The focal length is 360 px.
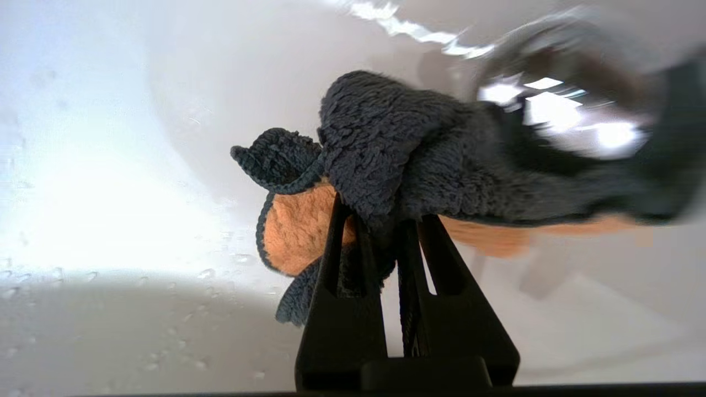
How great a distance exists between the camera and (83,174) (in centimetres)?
19.9

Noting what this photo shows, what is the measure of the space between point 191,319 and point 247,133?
12.7 centimetres

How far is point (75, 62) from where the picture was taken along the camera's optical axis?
182mm

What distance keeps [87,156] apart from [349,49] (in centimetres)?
15.8

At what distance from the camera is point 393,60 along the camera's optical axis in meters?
0.181

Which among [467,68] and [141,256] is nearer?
[467,68]

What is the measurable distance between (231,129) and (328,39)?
0.244 feet

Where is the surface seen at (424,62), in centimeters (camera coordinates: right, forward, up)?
(3.6, 17.8, 7.0)

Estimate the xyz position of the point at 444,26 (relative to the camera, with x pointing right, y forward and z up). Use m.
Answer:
(0.044, 0.172, 0.086)

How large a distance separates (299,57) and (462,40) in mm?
84

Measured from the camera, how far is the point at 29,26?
172mm

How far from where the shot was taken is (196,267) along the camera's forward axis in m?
0.230

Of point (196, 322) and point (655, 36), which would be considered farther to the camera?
point (196, 322)

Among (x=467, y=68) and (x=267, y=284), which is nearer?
(x=467, y=68)

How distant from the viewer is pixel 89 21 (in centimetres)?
17.8

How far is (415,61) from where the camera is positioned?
17.9 cm

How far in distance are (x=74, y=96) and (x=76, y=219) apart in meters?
0.072

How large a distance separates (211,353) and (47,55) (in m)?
0.189

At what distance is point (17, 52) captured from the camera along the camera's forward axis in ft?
0.568

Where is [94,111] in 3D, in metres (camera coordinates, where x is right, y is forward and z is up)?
(-0.142, 0.191, 0.050)

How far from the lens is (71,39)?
179mm
